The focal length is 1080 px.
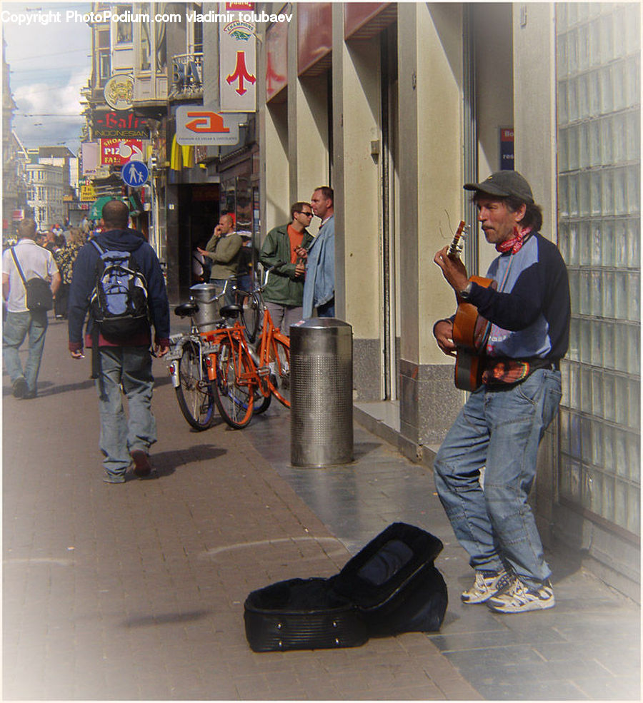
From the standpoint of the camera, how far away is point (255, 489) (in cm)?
742

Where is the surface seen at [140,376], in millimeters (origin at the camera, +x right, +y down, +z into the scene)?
(-1289, 178, 7715)

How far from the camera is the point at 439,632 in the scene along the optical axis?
14.7 feet

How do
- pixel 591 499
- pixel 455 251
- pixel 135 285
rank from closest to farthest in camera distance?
pixel 455 251
pixel 591 499
pixel 135 285

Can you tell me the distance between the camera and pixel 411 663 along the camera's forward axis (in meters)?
4.15

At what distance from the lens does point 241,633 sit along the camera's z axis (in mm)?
4531

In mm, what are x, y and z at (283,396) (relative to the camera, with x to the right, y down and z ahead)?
(-410, 492, 11852)

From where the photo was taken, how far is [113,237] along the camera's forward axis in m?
7.64

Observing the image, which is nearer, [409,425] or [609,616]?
[609,616]

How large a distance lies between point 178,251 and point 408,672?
27.2 m

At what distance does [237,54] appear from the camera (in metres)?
16.7

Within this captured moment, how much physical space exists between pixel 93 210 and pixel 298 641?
54.0 m

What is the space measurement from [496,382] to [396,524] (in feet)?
2.65

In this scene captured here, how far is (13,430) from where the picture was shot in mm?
10328

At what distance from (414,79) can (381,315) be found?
3.04m

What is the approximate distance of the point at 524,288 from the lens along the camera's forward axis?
14.2 ft

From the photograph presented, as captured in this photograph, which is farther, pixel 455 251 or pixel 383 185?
pixel 383 185

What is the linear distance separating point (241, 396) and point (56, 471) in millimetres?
2363

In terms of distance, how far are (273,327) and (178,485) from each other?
323 centimetres

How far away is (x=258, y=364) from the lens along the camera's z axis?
10078mm

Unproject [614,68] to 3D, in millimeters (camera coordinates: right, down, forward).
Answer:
(1335, -1291, 4945)

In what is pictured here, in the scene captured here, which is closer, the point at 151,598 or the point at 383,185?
the point at 151,598

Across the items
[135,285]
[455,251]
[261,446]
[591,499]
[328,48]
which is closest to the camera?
[455,251]
